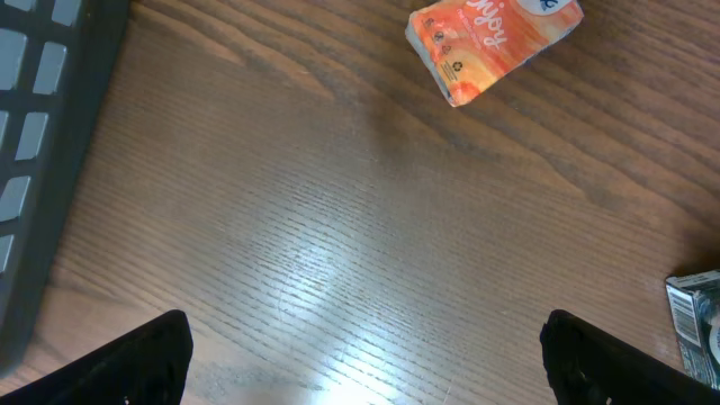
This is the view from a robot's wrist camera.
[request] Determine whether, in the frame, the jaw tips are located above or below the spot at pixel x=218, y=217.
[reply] below
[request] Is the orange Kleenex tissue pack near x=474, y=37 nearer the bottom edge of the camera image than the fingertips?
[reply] no
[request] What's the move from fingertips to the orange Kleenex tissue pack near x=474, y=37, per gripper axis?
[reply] 0.055 m right, then 0.066 m up, then 0.125 m forward
